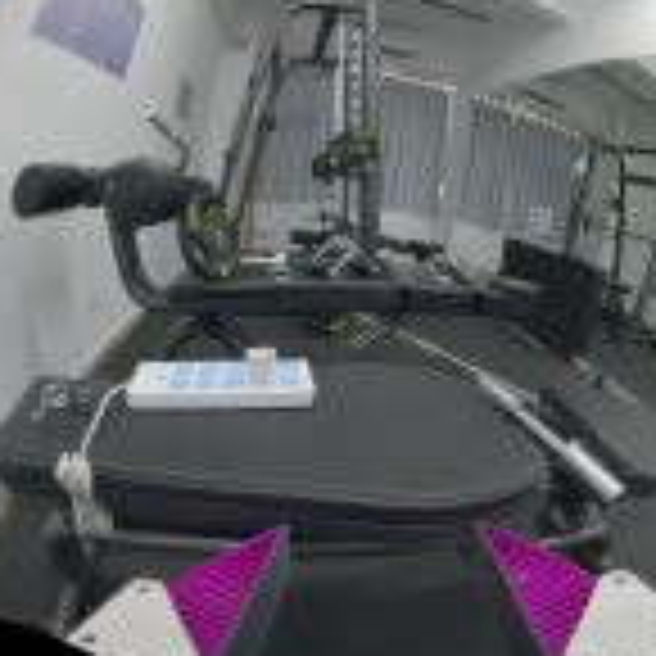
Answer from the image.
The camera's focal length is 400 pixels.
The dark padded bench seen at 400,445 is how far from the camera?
519mm

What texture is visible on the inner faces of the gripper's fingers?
The inner faces of the gripper's fingers have a series of parallel ridges.

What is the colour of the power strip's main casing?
The main casing of the power strip is white.

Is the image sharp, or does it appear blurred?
The image appears somewhat blurred, with fine details lacking sharpness.

